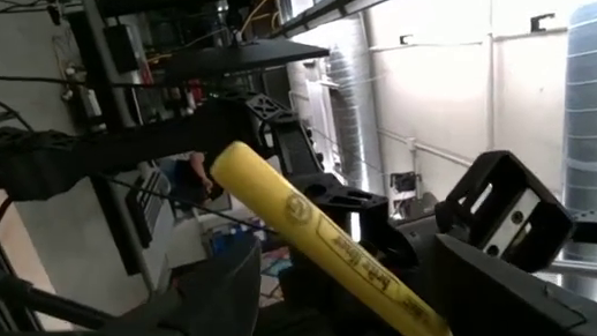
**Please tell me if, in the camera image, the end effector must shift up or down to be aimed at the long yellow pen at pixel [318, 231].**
up

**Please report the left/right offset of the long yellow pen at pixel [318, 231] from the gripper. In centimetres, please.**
0.8 to the left

